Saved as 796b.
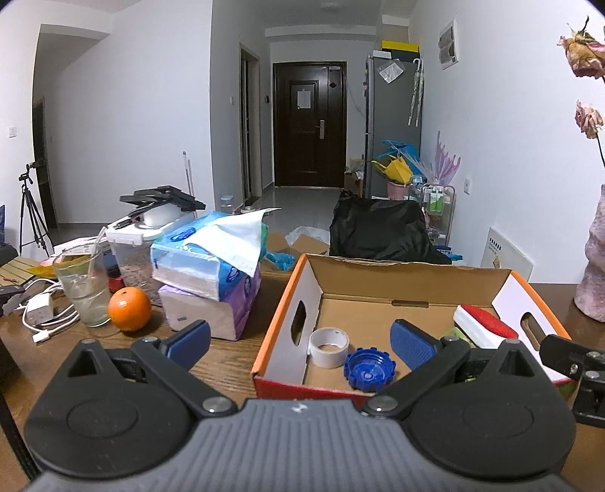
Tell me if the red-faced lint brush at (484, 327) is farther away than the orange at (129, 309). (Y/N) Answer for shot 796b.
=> N
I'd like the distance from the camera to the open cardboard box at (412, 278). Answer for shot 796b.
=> 0.380 m
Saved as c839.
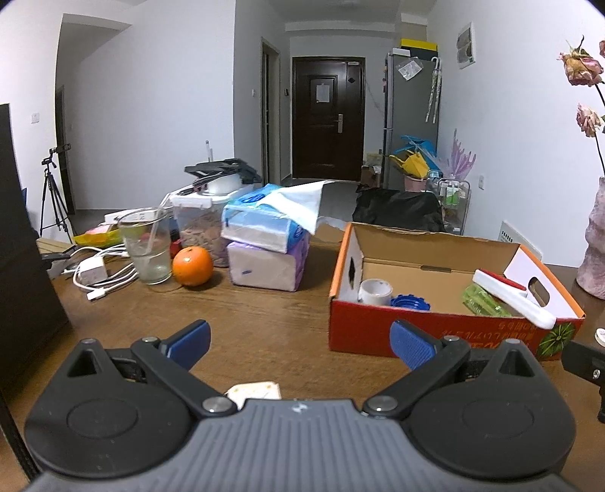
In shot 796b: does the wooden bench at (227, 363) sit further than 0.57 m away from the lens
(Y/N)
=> N
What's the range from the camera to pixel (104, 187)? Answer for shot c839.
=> 2.888 m
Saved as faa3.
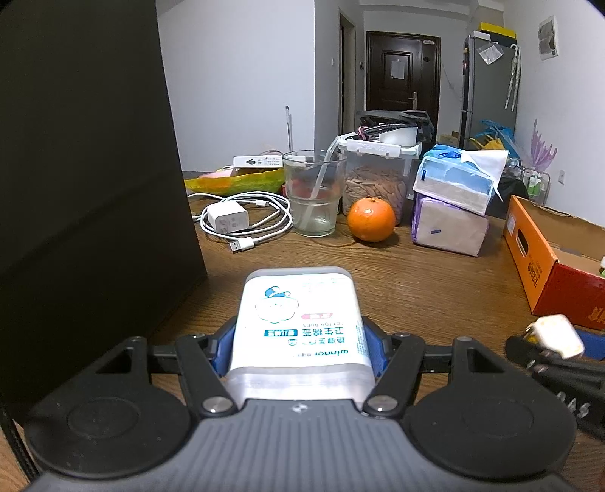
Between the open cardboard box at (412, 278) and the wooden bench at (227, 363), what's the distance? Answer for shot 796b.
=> 0.271 m
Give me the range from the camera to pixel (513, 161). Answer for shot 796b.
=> 0.976 m
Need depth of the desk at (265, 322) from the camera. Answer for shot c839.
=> 0.341 m
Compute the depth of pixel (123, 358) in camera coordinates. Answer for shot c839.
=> 0.080 m
